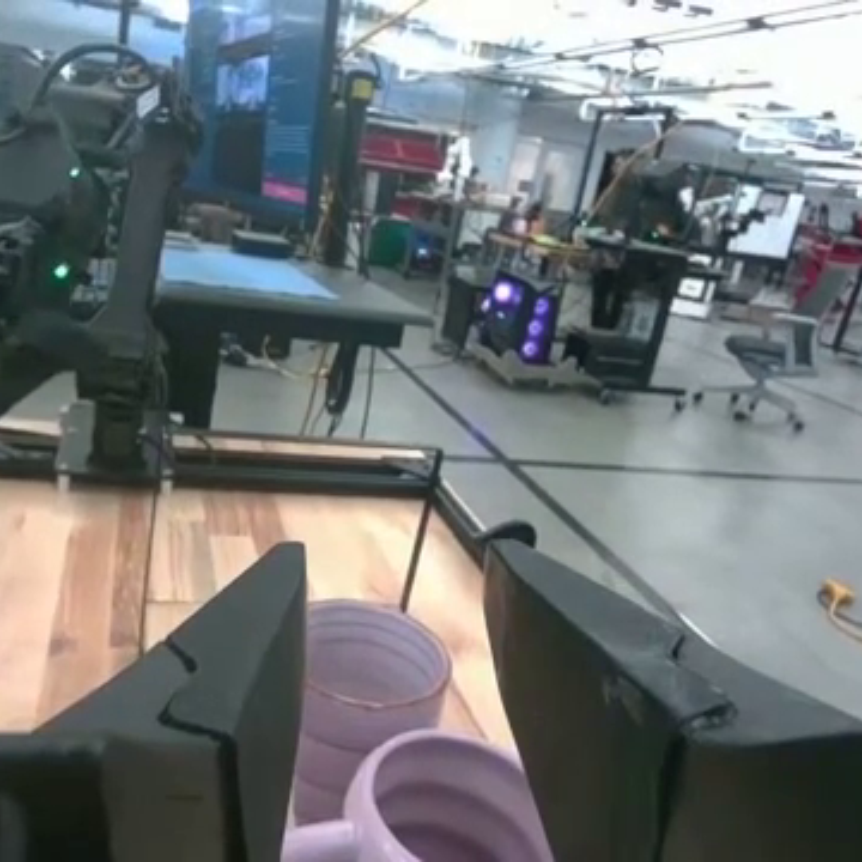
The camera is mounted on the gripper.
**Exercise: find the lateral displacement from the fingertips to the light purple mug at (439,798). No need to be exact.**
4 centimeters right

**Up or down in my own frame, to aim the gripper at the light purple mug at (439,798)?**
Down

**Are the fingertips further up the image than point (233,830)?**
Yes

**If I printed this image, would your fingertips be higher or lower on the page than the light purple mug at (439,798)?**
Higher

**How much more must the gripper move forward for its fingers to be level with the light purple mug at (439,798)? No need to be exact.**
About 15 centimeters

